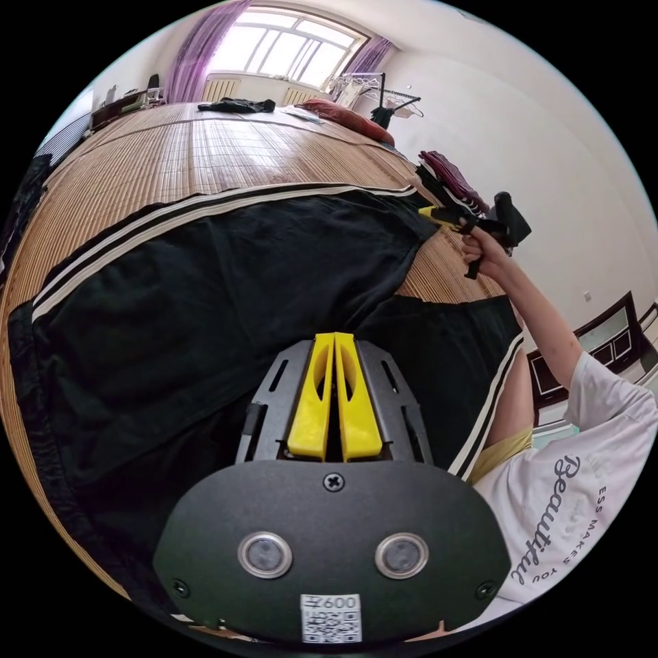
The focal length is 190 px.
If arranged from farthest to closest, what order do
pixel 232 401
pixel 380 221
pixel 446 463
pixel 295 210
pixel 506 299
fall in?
pixel 506 299, pixel 380 221, pixel 295 210, pixel 446 463, pixel 232 401

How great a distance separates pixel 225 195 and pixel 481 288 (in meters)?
0.938

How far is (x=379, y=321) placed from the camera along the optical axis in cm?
28.5

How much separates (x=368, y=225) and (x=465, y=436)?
52.4 centimetres

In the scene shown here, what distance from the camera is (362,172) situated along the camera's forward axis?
2.134ft

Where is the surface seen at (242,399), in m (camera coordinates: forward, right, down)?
(0.171, -0.088, 0.063)

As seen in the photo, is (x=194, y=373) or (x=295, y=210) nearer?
(x=194, y=373)

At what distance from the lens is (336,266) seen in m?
0.324

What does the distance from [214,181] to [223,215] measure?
15.4cm

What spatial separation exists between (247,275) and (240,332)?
0.278ft

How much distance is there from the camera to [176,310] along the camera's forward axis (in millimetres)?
183

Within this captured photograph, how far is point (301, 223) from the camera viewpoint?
333mm

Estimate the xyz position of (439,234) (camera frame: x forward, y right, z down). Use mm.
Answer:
(712, 467, -442)

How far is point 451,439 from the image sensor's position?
26.9 cm

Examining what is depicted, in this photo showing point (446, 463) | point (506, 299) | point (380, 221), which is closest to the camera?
point (446, 463)

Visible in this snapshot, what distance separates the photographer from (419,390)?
0.276 m

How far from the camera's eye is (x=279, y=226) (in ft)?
1.000

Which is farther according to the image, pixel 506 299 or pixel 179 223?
pixel 506 299

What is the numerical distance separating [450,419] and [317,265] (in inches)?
13.78

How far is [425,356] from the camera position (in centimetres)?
31.0

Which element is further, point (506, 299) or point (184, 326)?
point (506, 299)

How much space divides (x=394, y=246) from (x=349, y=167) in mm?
485

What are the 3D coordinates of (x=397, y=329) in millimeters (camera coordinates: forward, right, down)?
(298, 102, -9)
